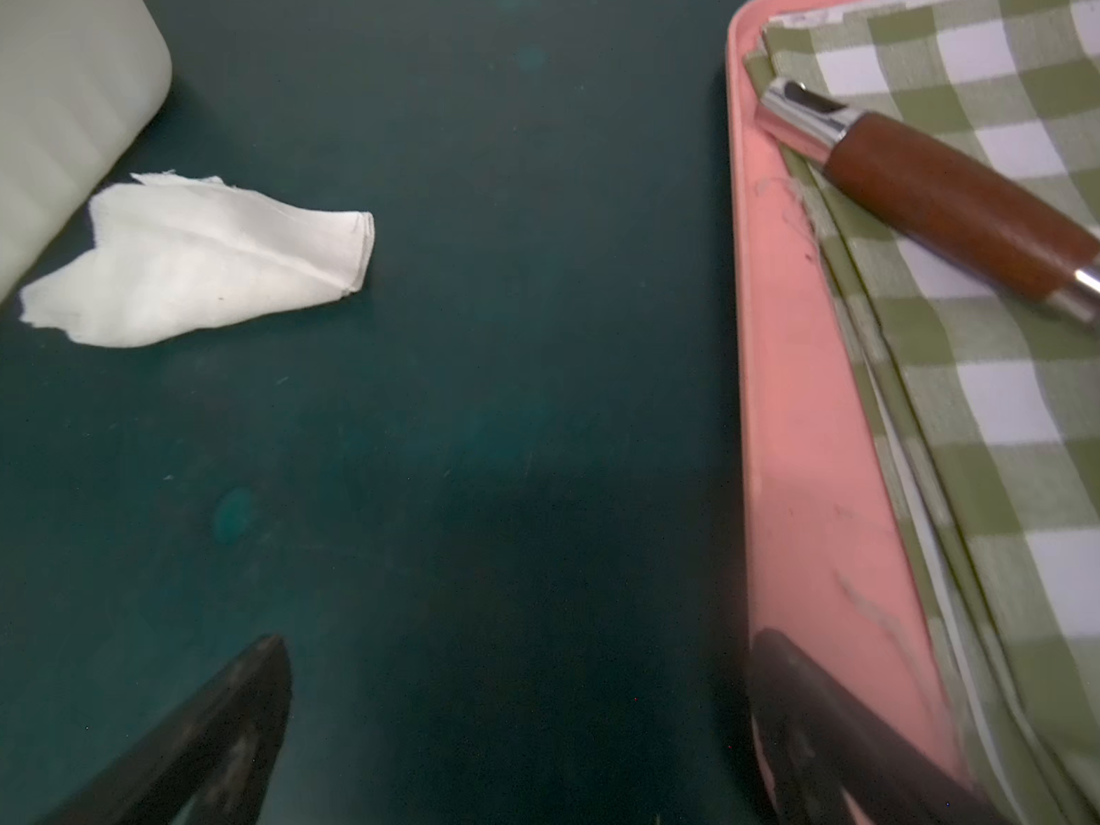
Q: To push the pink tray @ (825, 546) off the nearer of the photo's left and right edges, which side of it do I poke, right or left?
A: Left.
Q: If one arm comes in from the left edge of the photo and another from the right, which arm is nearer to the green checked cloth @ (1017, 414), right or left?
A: Right.
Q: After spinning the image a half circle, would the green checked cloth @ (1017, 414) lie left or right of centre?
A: Left.
